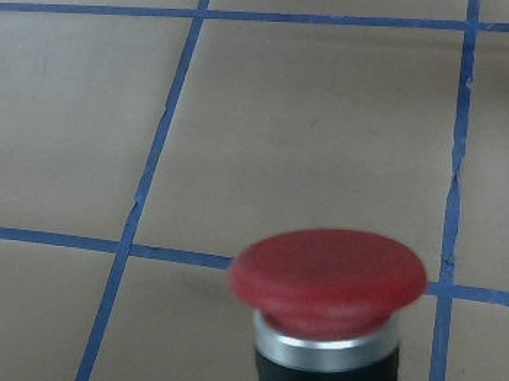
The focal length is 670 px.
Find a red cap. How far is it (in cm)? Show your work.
Position in the image: (322, 284)
Endpoints: (230, 285), (425, 285)
Size in the image = 425 - 230 = 195 px
Physical size ≈ 3.7 cm
Depth = focal length · physical size / size in the image = 670 · 3.7 / 195 = 12.7 cm
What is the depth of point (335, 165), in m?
0.52
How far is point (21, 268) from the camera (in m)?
0.52
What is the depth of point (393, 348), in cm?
13.2
